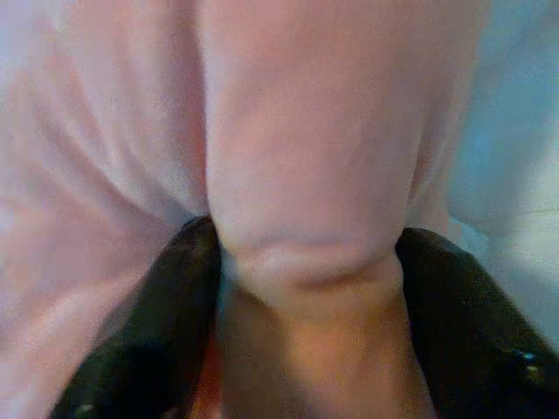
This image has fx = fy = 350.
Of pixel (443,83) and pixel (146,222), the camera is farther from pixel (146,222).
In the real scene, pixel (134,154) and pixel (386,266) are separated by 6 cm, point to point.
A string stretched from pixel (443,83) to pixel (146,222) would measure 8 cm.
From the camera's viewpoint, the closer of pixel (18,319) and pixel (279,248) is pixel (279,248).
